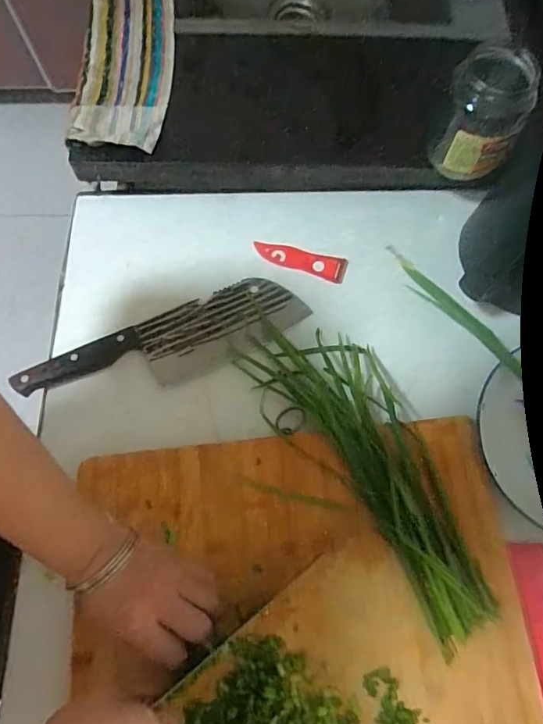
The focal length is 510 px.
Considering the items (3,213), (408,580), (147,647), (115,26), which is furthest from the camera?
(3,213)

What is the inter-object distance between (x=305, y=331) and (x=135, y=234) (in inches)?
9.21

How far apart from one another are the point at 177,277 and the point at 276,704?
0.411m

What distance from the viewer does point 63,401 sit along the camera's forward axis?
51.1 centimetres

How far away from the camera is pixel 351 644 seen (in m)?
0.419

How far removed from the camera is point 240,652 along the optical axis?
1.369 feet

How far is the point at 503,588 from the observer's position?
1.420 feet

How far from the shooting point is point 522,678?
0.403m

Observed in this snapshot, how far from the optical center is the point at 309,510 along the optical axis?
457mm

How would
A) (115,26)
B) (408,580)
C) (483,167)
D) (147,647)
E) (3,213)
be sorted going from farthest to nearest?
(3,213) → (115,26) → (483,167) → (408,580) → (147,647)

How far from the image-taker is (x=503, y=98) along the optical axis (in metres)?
0.443

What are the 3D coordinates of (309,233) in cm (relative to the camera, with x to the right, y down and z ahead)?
(4.3, -14.9, 57.7)

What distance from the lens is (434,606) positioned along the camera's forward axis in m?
0.421

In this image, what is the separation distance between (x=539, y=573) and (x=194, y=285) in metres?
0.437

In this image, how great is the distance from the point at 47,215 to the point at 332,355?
1229 millimetres

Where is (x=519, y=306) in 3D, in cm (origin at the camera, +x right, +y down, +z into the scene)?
(26.5, -6.0, 53.7)

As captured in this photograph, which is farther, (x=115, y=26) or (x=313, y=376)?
(x=115, y=26)

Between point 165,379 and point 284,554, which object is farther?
point 165,379

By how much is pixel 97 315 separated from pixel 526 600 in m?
0.496

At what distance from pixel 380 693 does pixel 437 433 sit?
21.5cm

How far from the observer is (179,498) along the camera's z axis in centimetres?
46.2

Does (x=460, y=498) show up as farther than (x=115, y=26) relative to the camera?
No

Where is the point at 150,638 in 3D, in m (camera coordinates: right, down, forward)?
(-0.088, 0.200, 0.378)
